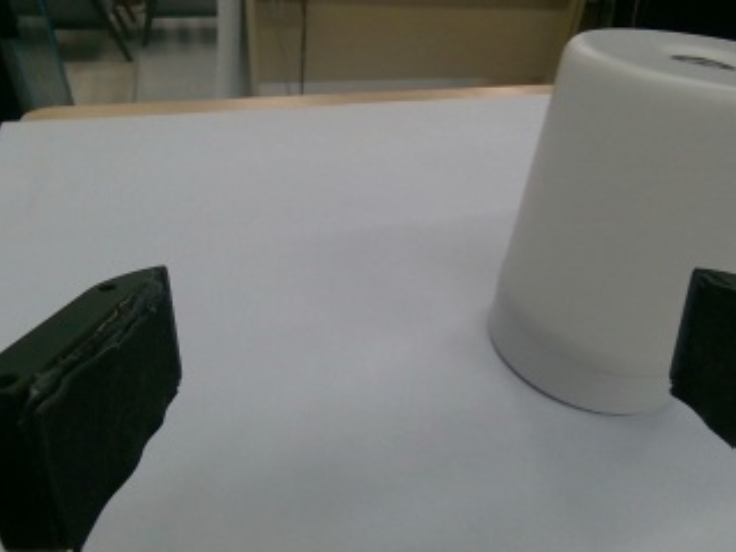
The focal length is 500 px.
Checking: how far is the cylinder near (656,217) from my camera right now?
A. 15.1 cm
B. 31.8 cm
A. 15.1 cm
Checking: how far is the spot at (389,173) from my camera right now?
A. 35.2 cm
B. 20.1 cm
A. 35.2 cm
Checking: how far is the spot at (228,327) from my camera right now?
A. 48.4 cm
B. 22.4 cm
B. 22.4 cm
